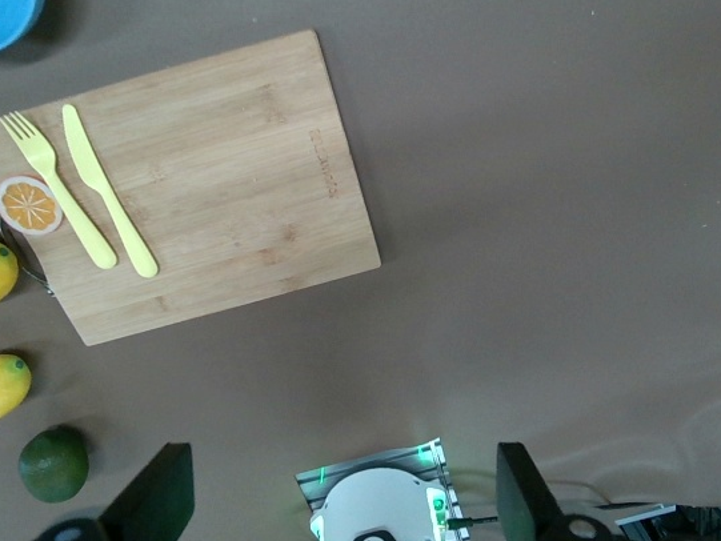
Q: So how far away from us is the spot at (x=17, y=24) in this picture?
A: 414 mm
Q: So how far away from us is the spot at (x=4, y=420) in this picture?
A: 609 mm
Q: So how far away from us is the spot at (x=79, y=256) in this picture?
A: 517 mm
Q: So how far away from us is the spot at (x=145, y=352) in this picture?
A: 582 mm
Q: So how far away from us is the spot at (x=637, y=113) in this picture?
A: 504 mm
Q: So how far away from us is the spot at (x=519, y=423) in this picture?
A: 662 mm
